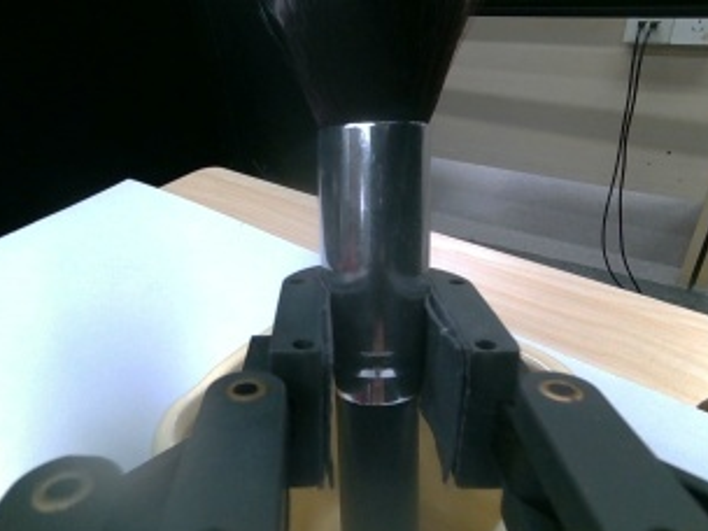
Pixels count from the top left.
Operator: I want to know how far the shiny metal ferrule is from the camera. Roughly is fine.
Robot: 3 in
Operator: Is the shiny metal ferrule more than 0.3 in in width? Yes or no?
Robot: Yes
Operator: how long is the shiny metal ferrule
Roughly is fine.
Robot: 2 in
